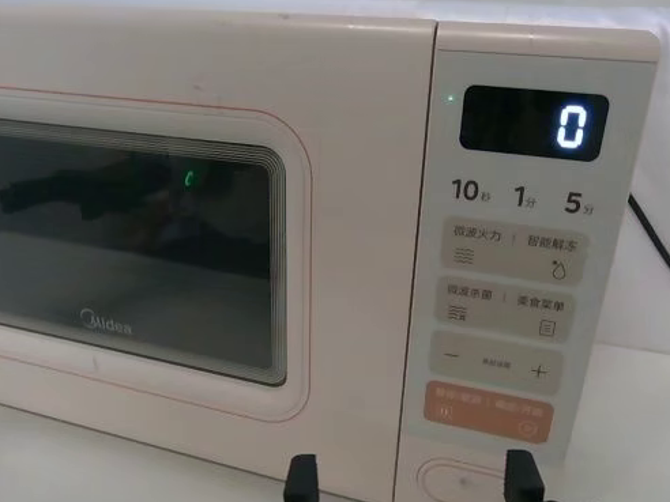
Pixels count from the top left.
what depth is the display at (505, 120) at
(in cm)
About 20.4 centimetres.
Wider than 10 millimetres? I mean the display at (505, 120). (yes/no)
Yes.
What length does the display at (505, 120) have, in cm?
About 5.3 centimetres.
